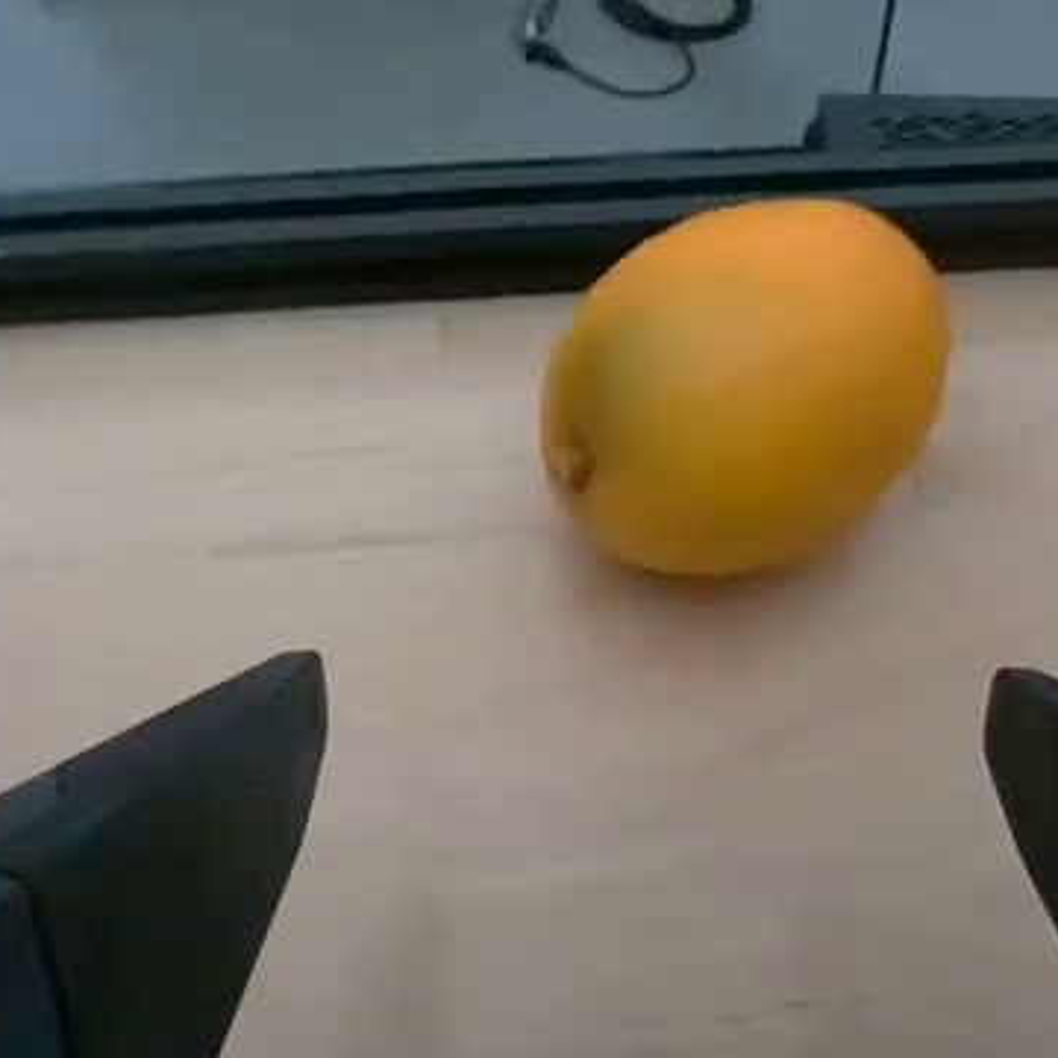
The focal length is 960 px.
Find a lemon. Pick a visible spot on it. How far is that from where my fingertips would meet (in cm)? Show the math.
Where the fingertips would meet: pixel (671, 695), depth ≈ 10.9 cm
Lemon: pixel (750, 383), depth ≈ 14.3 cm
Forward = object depth - fingertip depth = 14.3 - 10.9 = 3.4 cm
Right of the fingertips ≈ 1.5 cm
Down from the fingertips ≈ -4.1 cm
Straight-line distance = √(forward² + right² + down²) = √(3.4² + 1.5² + (-4.1)²) = 5.5 cm
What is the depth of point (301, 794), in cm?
9.9
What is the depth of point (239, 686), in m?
0.094
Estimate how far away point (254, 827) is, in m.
0.087
